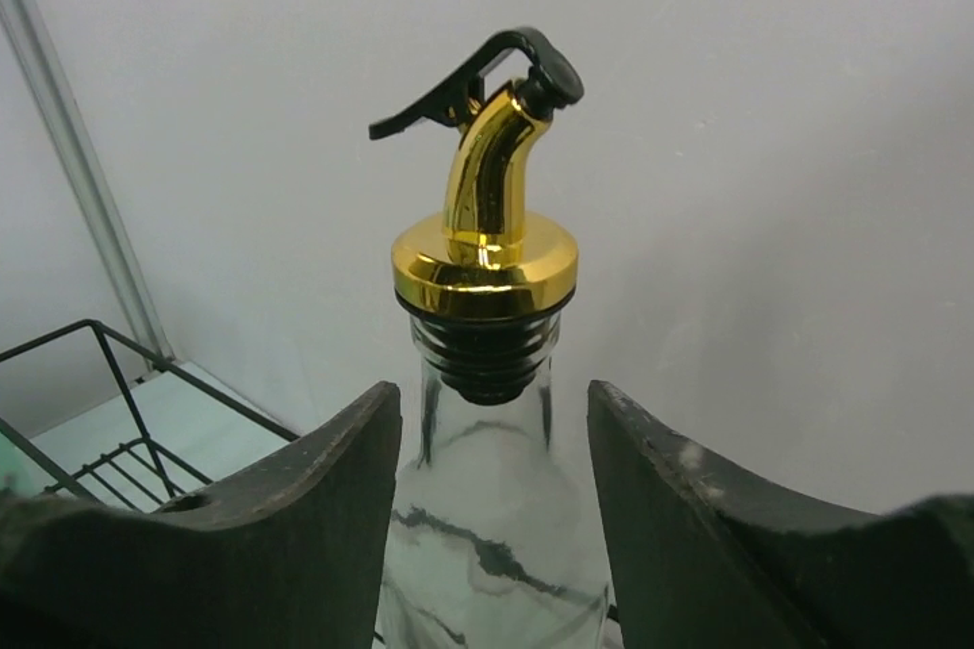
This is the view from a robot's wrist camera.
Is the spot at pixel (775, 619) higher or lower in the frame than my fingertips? Lower
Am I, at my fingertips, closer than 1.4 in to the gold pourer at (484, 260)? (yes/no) No
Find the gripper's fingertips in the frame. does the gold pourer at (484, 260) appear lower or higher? Higher
